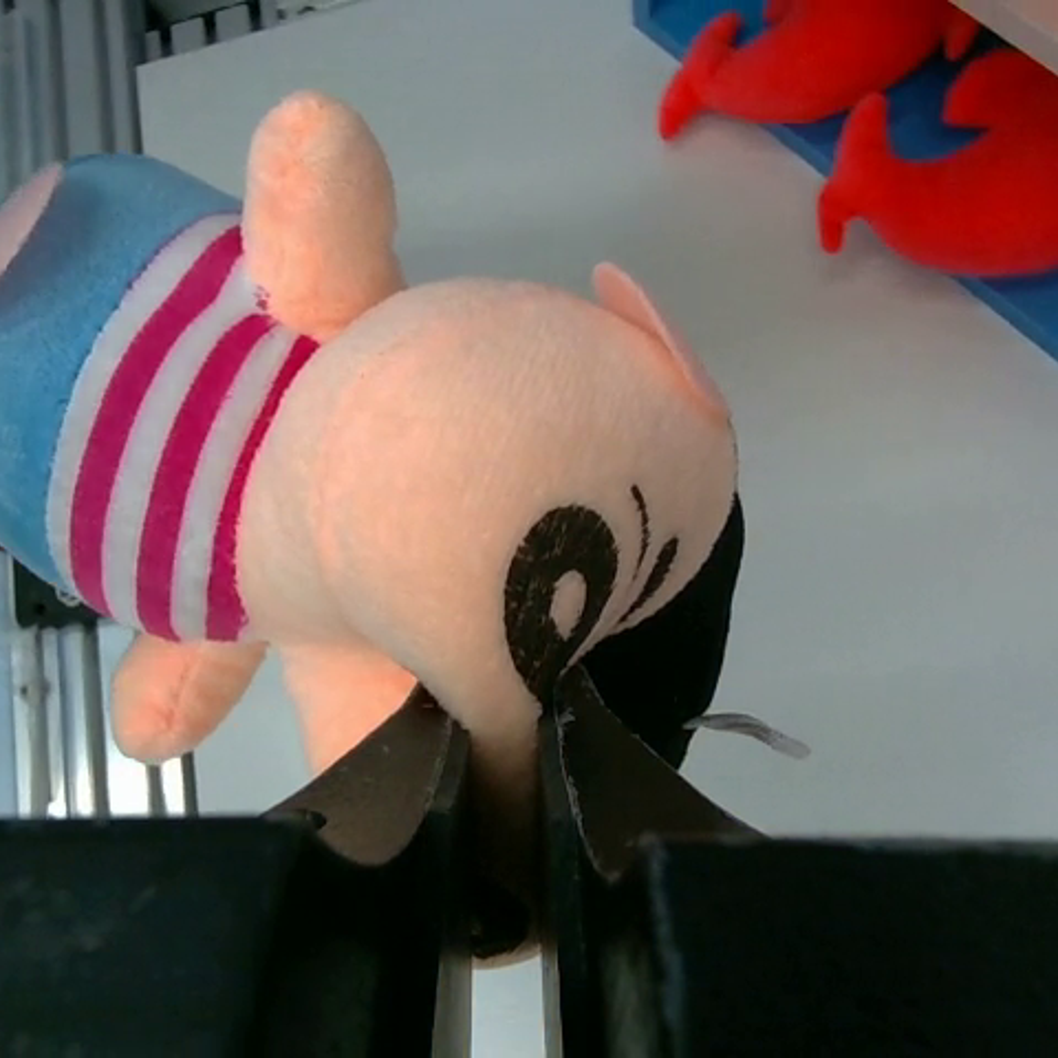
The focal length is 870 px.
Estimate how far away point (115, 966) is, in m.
0.031
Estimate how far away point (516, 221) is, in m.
0.448
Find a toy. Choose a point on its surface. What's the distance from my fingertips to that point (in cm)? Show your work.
Where the fingertips would meet: at (511, 653), depth ≈ 14.9 cm
Toy: at (825, 54), depth ≈ 37.5 cm
Ahead = object depth - fingertip depth = 37.5 - 14.9 = 22.6 cm
Right of the fingertips ≈ 13.2 cm
Down from the fingertips ≈ -23.2 cm
Distance = √(ahead² + right² + down²) = √(22.6² + 13.2² + (-23.2)²) = 35.0 cm
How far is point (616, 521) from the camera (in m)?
0.113
